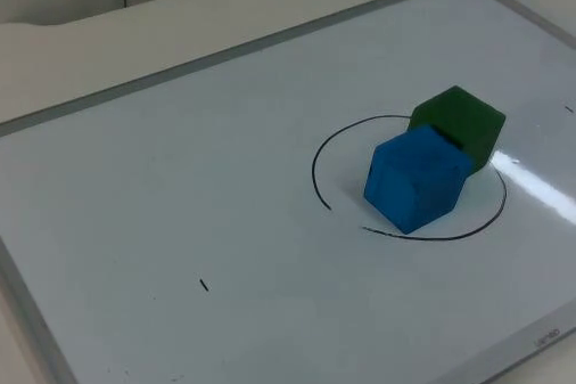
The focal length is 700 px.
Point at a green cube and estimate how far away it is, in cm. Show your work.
Position in the image: (461, 115)
Edges: (428, 100), (492, 149)
Size in pixels = √((492 − 428)² + (149 − 100)²) = 81 px
Real size ≈ 6.1 cm
Depth = focal length × real size / size in pixels = 700 × 6.1 / 81 = 52.7 cm
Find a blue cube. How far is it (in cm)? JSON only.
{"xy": [418, 178], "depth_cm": 47.8}
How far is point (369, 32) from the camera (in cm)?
69.0
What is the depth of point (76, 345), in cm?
45.0
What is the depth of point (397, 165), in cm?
48.6
